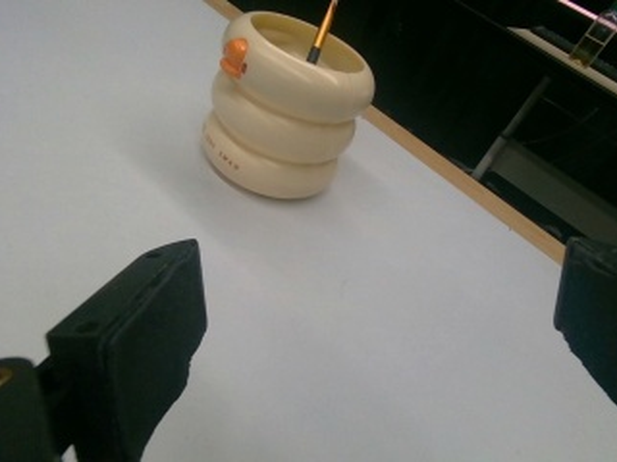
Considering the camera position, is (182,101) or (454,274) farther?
(182,101)

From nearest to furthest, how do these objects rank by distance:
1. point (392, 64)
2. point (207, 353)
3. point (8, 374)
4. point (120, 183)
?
point (8, 374) → point (207, 353) → point (120, 183) → point (392, 64)

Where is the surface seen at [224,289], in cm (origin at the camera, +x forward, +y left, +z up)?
(23.4, 4.5, -3.2)

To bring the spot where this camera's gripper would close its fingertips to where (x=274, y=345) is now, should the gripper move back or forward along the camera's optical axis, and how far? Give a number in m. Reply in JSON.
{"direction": "forward", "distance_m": 0.108}

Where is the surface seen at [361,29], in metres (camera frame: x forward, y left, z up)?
(1.506, -0.194, 0.732)

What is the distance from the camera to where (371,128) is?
0.461 meters

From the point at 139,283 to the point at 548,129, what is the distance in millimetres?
1794

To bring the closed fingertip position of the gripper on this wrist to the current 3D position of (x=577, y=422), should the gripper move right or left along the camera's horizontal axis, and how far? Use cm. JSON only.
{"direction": "right", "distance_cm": 15.3}

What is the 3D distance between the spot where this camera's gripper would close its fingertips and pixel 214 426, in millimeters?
119

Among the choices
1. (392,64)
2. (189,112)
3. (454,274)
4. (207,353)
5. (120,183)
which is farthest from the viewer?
(392,64)

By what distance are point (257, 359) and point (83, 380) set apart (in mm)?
155

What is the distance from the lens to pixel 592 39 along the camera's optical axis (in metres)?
1.110

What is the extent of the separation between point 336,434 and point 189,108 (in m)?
0.276

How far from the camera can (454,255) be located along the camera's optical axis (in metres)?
0.339

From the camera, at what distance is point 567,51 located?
1249mm

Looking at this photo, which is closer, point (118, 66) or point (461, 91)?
point (118, 66)

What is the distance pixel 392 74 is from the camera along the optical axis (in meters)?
1.828

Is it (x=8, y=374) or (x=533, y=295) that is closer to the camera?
(x=8, y=374)

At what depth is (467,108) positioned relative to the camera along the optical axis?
6.509 feet

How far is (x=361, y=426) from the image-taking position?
20.3cm

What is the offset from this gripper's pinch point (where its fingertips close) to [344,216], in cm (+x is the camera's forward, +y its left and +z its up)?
(21.2, -1.0, 1.8)

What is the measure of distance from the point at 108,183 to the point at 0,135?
65 mm

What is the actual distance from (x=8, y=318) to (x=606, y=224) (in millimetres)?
1824

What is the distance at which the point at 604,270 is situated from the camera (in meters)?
0.075

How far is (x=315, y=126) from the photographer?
26.3 cm

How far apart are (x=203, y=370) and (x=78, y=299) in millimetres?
66

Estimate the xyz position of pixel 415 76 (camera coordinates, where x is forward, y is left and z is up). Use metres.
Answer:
(2.081, -0.544, 0.788)
